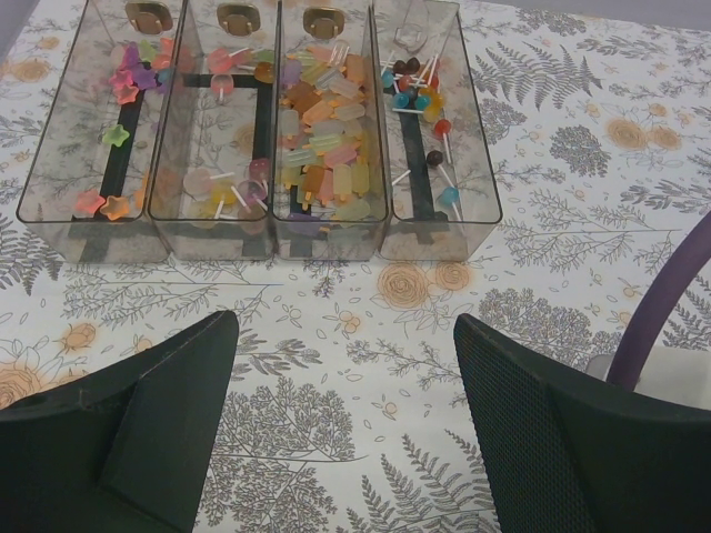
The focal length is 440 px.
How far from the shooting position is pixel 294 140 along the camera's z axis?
1.242 ft

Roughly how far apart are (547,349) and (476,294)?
65 millimetres

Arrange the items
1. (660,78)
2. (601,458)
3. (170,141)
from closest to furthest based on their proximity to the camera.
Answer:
(601,458)
(170,141)
(660,78)

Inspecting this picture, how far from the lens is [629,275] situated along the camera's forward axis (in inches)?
13.99

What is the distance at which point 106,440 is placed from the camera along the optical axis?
71 mm

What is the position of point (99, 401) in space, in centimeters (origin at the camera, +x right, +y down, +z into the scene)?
(-4.2, 2.2, 7.3)

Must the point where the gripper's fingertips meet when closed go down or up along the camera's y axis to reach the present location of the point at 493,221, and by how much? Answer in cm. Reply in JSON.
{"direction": "up", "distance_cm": 5.2}

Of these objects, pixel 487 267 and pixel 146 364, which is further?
pixel 487 267

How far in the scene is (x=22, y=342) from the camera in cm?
29.3

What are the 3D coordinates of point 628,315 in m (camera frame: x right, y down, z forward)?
(0.222, 0.036, 0.340)

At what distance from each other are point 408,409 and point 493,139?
26.3 centimetres

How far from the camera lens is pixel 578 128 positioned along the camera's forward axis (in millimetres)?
423

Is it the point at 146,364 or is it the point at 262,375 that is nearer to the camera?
the point at 146,364

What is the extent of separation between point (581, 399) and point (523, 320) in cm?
27.2

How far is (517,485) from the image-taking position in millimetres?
94

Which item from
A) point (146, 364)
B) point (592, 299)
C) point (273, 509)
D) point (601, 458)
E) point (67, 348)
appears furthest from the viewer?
point (592, 299)

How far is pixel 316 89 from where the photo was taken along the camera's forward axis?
40.2 centimetres

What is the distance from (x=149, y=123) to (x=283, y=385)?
0.259 metres

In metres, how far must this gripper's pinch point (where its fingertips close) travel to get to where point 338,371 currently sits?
0.162

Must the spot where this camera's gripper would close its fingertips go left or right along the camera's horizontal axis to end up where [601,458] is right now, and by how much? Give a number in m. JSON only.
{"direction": "right", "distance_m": 0.039}

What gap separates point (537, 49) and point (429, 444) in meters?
0.426

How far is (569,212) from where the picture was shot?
37.8 centimetres

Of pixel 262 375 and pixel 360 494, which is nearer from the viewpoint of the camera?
pixel 360 494

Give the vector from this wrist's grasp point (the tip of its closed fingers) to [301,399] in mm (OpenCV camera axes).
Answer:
(-29, 68, 144)

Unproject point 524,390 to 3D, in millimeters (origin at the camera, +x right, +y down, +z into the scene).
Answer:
(37, 25, 90)

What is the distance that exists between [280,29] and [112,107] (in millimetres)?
164

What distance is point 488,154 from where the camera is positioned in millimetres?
318
